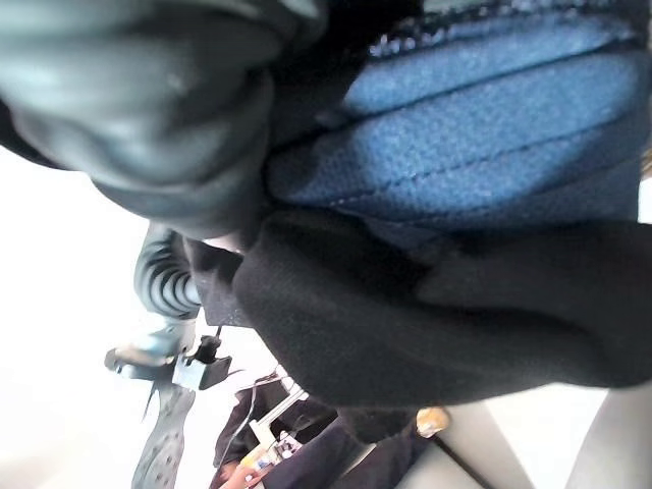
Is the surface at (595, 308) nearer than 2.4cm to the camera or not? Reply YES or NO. NO
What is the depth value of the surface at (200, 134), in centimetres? 5.4
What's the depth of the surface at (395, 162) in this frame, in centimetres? 6.1
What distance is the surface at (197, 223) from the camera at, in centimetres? 7.0
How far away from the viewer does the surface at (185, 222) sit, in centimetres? 6.9
